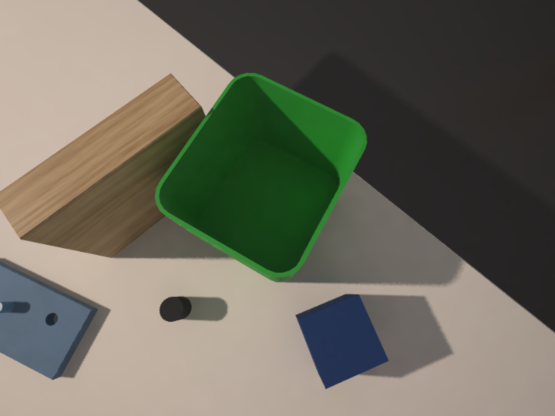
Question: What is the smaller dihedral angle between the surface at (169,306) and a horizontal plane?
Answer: ~0 deg

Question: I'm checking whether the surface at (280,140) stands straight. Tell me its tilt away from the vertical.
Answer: ~0 deg

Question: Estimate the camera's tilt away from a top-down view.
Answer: ~15 deg

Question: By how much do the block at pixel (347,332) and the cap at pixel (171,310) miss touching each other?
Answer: ~11.2 centimetres

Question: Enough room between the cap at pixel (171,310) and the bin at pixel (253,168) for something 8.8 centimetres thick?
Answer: no

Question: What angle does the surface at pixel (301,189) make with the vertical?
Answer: ~90 deg

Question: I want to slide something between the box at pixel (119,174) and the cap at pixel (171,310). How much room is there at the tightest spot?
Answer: ~8.2 centimetres

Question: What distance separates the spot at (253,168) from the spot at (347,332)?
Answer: ~20.9 centimetres

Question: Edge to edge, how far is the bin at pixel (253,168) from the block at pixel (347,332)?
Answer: ~3.6 centimetres

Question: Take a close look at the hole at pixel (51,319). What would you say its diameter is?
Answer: ~1.3 centimetres

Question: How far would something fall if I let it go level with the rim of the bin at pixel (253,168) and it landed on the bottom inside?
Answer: ~11.9 centimetres

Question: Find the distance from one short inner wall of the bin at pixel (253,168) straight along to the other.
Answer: ~13.9 centimetres

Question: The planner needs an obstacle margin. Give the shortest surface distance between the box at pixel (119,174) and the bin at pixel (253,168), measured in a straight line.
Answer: ~0.4 centimetres

